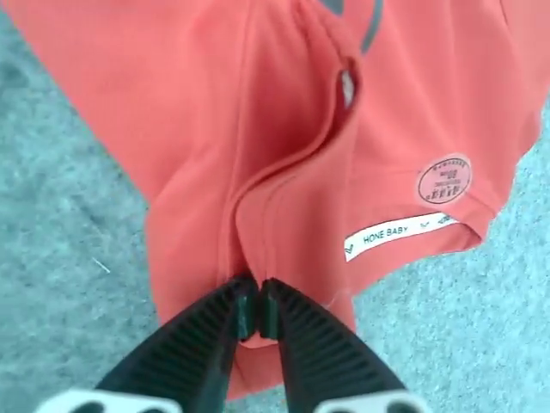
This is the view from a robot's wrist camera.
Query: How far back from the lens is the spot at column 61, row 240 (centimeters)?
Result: 13.0 cm
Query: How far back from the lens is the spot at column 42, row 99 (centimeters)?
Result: 11.5 cm
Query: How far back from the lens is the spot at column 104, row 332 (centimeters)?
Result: 14.8 cm
